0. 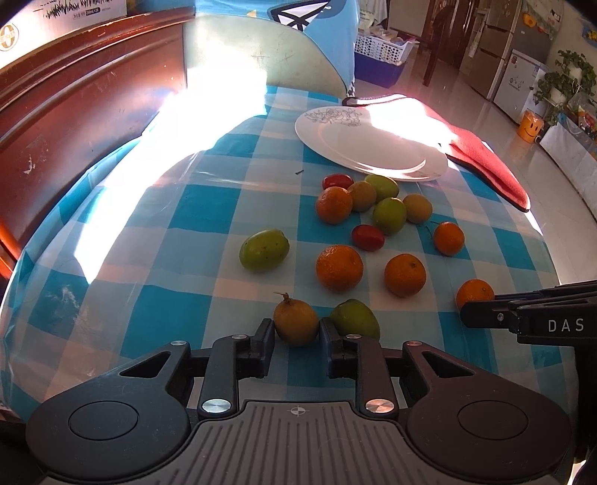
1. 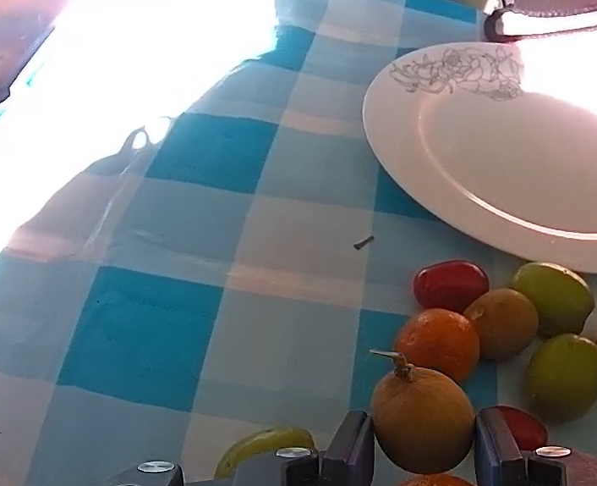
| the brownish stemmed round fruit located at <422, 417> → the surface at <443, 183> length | 17.4 cm |
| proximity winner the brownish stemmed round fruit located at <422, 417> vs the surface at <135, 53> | the brownish stemmed round fruit located at <422, 417> |
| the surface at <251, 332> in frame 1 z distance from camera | 24.9 cm |
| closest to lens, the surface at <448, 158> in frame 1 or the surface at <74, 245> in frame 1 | the surface at <74, 245> in frame 1 |
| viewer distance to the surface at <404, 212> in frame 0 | 23.2 cm |
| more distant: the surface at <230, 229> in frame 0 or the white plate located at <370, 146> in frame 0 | the white plate located at <370, 146> in frame 0 |
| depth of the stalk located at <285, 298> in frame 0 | 15.9 cm |
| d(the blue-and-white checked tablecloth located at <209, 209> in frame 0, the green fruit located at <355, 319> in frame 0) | 16.1 cm |
